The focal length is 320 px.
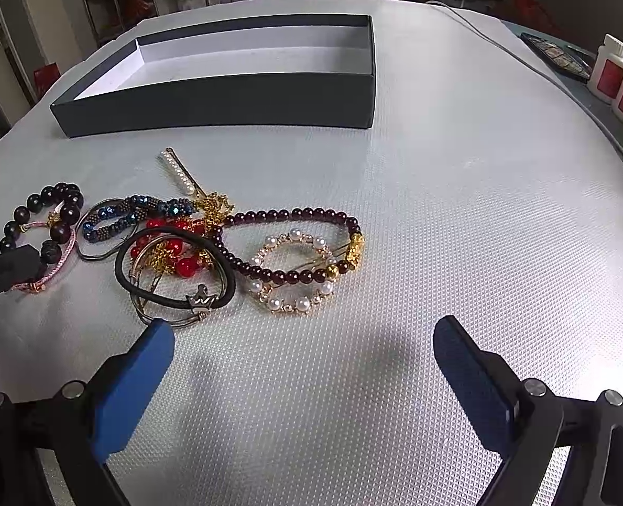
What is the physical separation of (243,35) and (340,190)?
0.853ft

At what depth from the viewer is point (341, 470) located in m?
0.098

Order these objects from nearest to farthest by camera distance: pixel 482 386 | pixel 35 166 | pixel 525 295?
pixel 482 386, pixel 525 295, pixel 35 166

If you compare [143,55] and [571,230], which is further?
[143,55]

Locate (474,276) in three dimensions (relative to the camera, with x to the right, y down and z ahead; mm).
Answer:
(78, 12, 141)

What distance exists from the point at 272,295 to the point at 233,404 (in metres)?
0.050

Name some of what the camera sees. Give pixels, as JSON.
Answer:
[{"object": "cable", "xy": [504, 47]}, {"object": "pearl bracelet", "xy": [299, 277]}, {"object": "garnet bead strand", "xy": [305, 217]}, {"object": "black hair tie", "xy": [179, 267]}]

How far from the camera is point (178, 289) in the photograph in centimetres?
14.4

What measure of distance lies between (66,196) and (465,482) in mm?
274

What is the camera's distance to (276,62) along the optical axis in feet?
0.917

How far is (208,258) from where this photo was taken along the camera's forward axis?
13.9 centimetres

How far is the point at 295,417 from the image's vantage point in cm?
11.0

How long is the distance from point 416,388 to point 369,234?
0.253 ft

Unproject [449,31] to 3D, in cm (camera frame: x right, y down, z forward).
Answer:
(20.6, -31.8, 35.7)

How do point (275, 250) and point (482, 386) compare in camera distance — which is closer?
point (482, 386)

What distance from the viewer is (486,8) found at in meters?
0.776

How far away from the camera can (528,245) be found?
0.148 meters

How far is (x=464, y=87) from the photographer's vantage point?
0.819 ft
